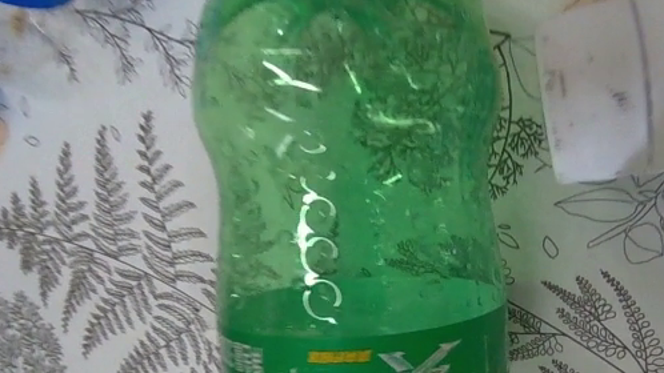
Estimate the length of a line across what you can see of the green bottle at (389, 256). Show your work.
Real span: about 5.1 cm
Edges: (219, 262), (496, 253)
Span in pixels = sqrt((496 - 219)^2 + (262 - 253)^2) = 277 px
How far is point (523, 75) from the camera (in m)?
0.125
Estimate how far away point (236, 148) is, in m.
0.090
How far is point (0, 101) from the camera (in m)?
0.187
